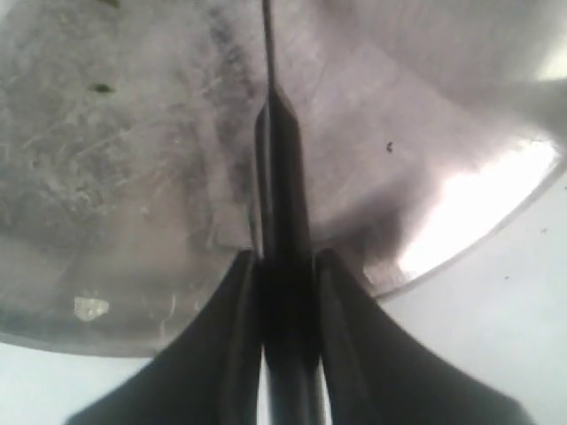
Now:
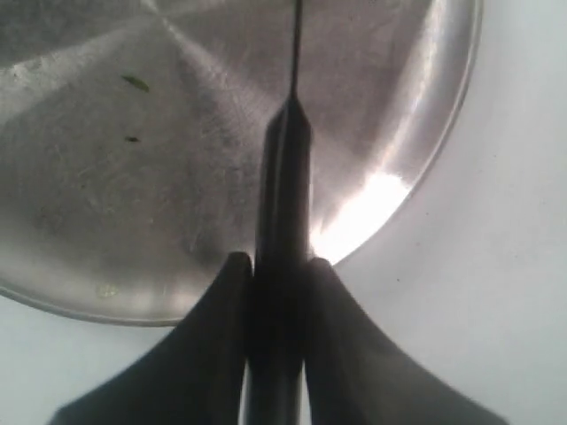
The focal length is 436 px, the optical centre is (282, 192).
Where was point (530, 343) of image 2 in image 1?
out of view
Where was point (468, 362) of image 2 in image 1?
[553, 379]
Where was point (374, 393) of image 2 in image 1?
on the gripper
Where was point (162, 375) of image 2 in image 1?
on the gripper
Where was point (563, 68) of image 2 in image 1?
out of view
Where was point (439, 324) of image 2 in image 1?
[527, 334]
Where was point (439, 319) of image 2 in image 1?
[529, 328]
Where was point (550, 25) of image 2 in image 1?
out of view
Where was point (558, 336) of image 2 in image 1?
out of view
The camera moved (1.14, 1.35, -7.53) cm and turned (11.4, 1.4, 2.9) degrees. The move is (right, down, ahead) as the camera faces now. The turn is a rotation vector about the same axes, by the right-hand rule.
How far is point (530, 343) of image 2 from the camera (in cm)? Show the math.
In image 1: out of view, so can't triangulate
Estimated depth ~ 24.8 cm
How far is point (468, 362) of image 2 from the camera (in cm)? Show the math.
In image 1: (553, 379)
Lens distortion: small
Corrected for the turn = (553, 379) rotated by (-11.4, -1.4, -2.9) degrees = (580, 473)
Shift in x = 580 - 468 = 112 px
Pixels from centre = 580 - 282 = 298 px
Depth = (focal length * move right - pixels from centre * move ahead) / shift = (436 * 1.14 - 298 * (-7.53)) / 112 = (497.04 - (-2243.94)) / 112 = 2740.98 / 112 = 24.5 cm
